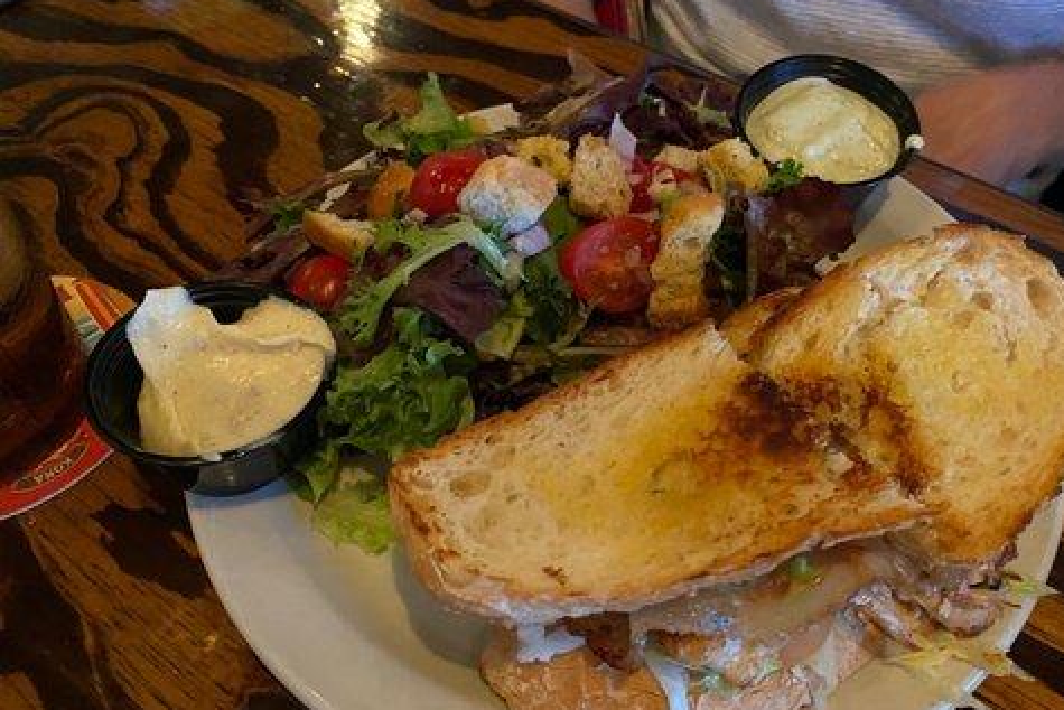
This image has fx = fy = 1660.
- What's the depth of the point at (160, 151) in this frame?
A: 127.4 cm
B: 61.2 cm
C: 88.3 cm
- B
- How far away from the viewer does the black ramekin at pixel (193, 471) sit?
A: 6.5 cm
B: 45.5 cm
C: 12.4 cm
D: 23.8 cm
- B
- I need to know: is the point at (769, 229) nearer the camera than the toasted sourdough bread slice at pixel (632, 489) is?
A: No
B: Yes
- A
